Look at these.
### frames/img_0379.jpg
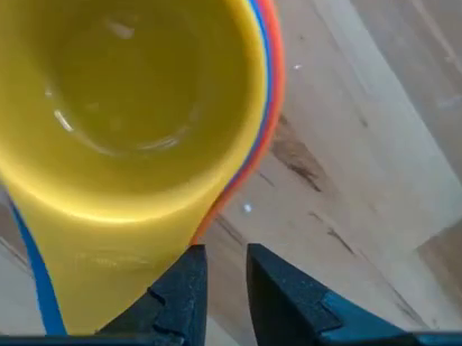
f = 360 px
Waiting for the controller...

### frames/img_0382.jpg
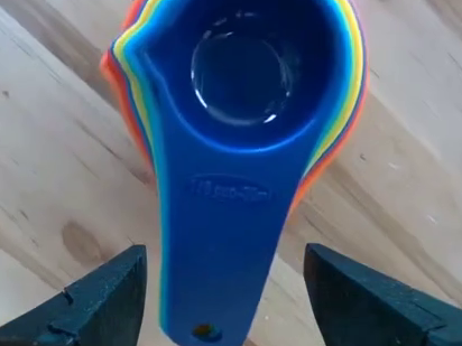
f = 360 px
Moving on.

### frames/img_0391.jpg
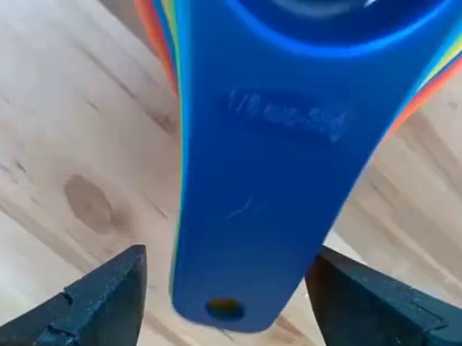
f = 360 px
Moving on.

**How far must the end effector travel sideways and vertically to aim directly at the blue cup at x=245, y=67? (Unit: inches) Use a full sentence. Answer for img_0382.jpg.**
Pointing the fingers straight at the blue cup at x=245, y=67 calls for a shift of 0.2 in right and 2.1 in up.

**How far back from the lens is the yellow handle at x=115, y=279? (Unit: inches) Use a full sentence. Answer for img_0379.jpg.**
The depth of the yellow handle at x=115, y=279 is 4.1 in.

